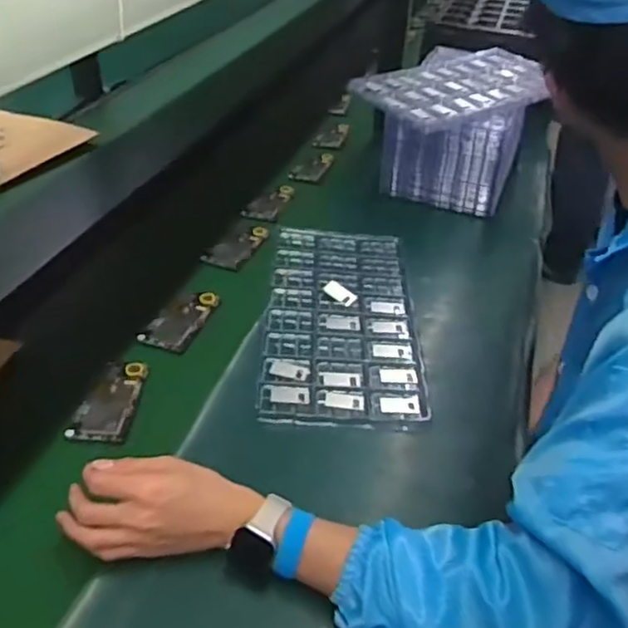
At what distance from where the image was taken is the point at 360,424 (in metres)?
0.729

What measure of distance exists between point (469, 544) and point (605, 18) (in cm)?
41.9

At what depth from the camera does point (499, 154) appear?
1045 mm

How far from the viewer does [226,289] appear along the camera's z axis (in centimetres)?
92.1

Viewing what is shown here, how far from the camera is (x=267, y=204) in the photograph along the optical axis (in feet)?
3.640

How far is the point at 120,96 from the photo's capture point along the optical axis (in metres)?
1.448

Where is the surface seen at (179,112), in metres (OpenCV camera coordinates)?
(-0.321, -0.479, 1.557)

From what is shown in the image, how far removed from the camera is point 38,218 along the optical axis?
1068mm

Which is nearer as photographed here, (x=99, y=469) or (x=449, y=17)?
(x=99, y=469)

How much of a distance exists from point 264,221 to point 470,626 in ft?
2.391

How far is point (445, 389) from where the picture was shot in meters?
0.762

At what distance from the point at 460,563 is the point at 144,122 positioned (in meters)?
1.267

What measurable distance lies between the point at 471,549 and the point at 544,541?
0.060m

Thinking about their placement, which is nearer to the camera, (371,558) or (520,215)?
(371,558)

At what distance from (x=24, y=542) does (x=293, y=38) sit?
5.107 ft

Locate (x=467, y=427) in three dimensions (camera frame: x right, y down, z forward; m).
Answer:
(0.166, 0.123, 0.710)

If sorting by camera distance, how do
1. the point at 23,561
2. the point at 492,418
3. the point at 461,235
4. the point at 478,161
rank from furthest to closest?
1. the point at 461,235
2. the point at 478,161
3. the point at 492,418
4. the point at 23,561

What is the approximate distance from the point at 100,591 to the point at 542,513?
36.2 cm

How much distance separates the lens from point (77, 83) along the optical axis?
1.430 m

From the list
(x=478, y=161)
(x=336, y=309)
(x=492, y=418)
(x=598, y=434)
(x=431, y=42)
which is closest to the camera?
(x=598, y=434)

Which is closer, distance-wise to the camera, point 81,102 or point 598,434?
point 598,434

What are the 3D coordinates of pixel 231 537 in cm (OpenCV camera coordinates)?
(-7.1, 19.2, 56.2)

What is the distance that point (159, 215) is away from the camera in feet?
3.421
